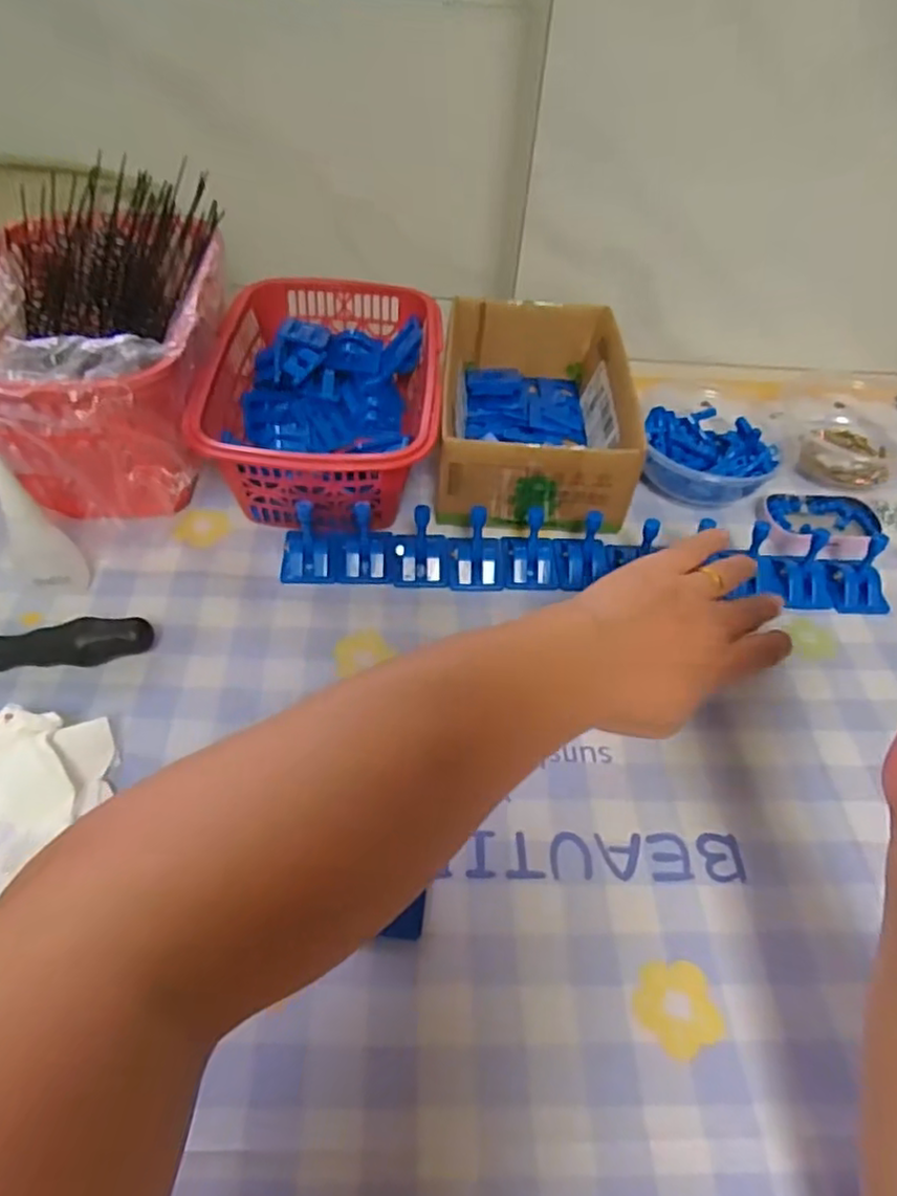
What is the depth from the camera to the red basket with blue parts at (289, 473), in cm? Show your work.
Edges: (184, 413), (440, 413)
Physical size across the view: about 18.0 cm
Size in the image = 440 - 184 = 256 px
Focal length: about 700 px
Depth = focal length * physical size / size in the image = 700 * 18.0 / 256 = 49.2 cm
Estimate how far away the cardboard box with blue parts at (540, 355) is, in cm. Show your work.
Edges: (553, 304), (553, 528)
Physical size across the view: about 16.1 cm
Size in the image = 528 - 304 = 224 px
Depth = focal length * physical size / size in the image = 700 * 16.1 / 224 = 50.3 cm
